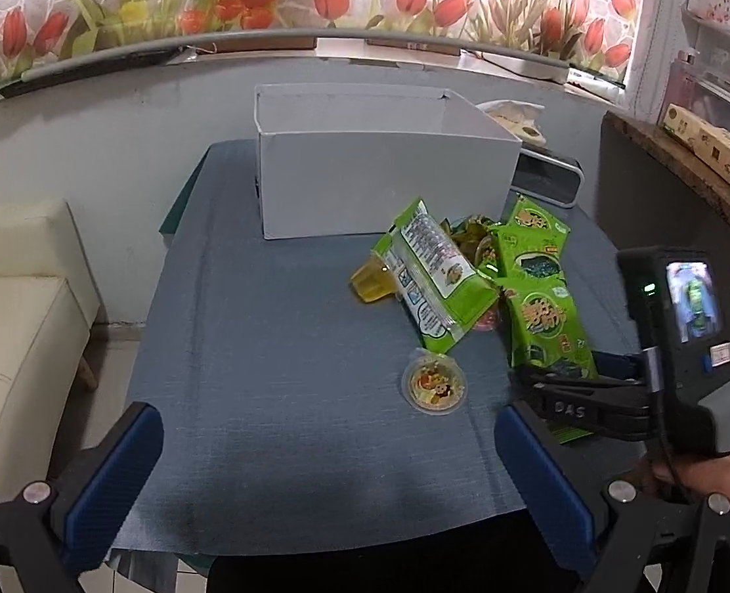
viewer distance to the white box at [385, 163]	15 in.
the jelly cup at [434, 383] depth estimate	11 in.
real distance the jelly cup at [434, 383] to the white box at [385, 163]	9 in.
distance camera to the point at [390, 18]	23 in.
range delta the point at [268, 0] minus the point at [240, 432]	10 in.
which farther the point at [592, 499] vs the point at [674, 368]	The point at [674, 368].
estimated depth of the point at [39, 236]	25 in.
